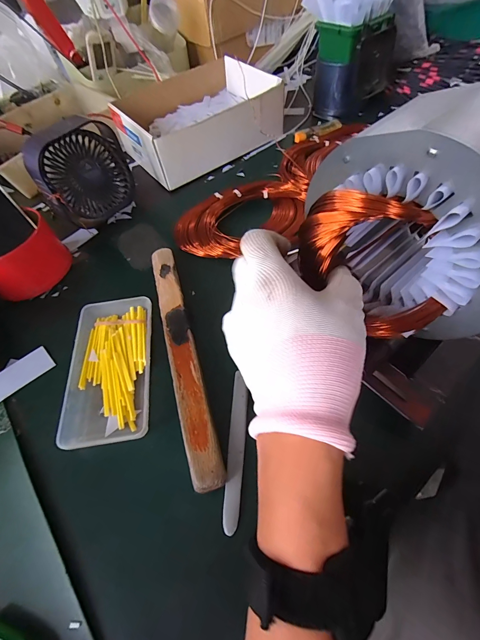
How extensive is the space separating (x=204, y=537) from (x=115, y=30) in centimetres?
82.2

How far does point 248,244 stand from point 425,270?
0.12 metres

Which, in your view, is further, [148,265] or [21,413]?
[148,265]

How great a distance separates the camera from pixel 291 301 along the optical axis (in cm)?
18.0

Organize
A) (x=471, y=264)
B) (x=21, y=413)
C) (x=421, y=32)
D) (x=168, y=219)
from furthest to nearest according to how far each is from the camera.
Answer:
1. (x=421, y=32)
2. (x=168, y=219)
3. (x=21, y=413)
4. (x=471, y=264)

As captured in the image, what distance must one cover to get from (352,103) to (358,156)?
1.566 feet

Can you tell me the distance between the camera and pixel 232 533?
22.6 centimetres

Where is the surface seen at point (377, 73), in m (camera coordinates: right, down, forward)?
(0.234, -0.419, 0.507)

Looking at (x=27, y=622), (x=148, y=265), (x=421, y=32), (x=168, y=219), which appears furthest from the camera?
(x=421, y=32)

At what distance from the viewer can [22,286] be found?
36.0 centimetres

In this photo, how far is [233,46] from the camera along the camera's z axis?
614 millimetres

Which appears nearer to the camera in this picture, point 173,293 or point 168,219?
point 173,293

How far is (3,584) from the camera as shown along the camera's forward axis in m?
0.22

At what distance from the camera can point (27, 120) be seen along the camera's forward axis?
0.56m

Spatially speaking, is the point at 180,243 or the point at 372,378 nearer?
the point at 372,378

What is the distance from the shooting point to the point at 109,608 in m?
0.20

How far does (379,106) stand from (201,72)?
1.097 ft

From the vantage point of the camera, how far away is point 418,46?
553 mm

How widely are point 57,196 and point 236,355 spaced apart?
330 millimetres

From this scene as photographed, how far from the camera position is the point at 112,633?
199 millimetres

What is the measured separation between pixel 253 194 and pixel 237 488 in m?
0.36

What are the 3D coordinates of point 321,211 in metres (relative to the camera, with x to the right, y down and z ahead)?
(0.052, -0.069, 0.191)

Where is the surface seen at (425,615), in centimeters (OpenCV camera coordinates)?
(18.3, 29.1, 29.4)
